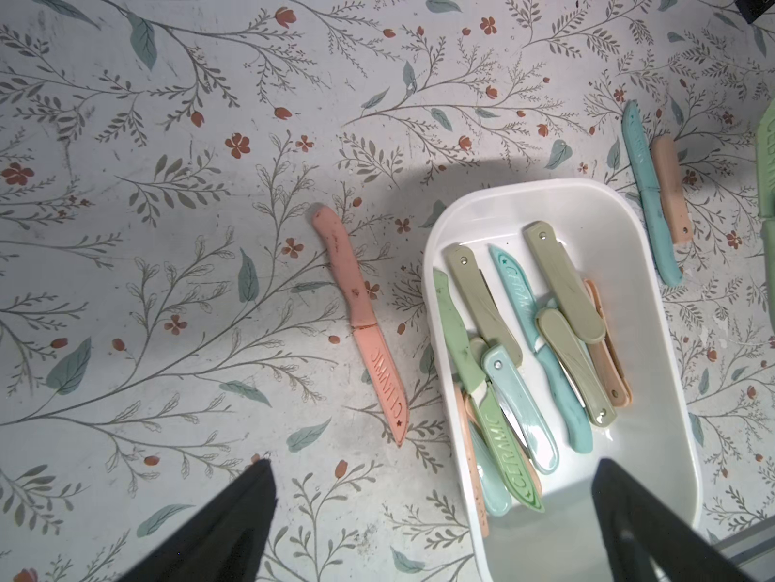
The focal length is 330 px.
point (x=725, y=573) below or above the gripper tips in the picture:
Below
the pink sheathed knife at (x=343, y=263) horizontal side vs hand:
Left
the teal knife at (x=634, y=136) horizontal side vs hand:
Right
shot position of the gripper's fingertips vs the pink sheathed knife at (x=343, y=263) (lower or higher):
Lower
